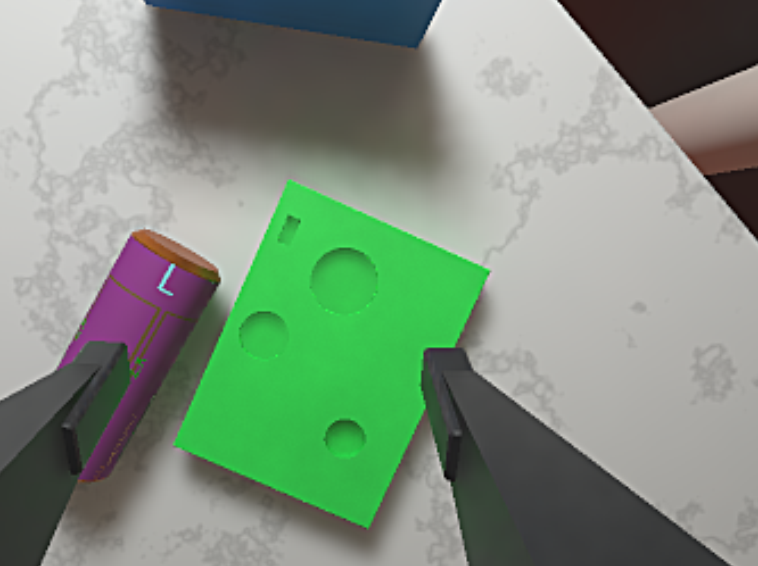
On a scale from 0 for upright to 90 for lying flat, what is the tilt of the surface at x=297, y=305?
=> 90°
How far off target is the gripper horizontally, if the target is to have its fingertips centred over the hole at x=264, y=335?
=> 3 centimetres
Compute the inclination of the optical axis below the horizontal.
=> 83°
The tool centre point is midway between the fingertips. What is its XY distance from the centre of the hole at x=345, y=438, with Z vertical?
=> 8 centimetres
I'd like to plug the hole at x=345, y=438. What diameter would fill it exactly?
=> 2 centimetres
